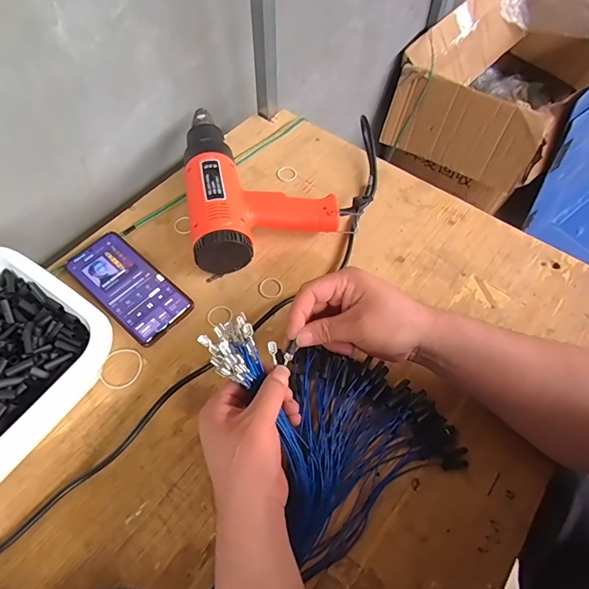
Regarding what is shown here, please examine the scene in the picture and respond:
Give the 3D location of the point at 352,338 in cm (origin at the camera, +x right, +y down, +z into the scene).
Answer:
(5.3, 4.0, 37.0)

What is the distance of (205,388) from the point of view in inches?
17.49

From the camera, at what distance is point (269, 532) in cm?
32.1

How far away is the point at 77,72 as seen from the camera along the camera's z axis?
1.604ft

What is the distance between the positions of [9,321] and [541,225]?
1.605 metres

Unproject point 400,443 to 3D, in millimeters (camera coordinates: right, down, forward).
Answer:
(109, 153, 418)

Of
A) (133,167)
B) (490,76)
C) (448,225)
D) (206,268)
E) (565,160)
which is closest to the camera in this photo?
(206,268)

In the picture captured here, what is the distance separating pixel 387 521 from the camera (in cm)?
38.4

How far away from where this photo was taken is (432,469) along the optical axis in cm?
40.4

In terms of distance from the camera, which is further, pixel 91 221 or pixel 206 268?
pixel 91 221

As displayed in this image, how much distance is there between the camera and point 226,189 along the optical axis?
0.506m

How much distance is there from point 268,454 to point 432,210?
0.420 metres

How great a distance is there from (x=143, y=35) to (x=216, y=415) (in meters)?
0.503

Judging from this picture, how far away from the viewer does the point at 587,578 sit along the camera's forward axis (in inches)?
18.33

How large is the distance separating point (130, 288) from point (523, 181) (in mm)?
1173

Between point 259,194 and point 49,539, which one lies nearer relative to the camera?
point 49,539

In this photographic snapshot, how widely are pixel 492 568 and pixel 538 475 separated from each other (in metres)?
0.099

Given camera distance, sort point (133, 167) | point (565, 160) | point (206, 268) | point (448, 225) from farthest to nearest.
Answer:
point (565, 160), point (133, 167), point (448, 225), point (206, 268)

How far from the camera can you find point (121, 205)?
2.121 ft

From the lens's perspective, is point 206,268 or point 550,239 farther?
point 550,239

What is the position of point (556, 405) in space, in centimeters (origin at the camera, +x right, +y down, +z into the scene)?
(23.5, 9.9, 36.3)

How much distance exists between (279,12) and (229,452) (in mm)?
747

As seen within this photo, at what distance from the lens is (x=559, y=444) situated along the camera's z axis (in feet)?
1.227
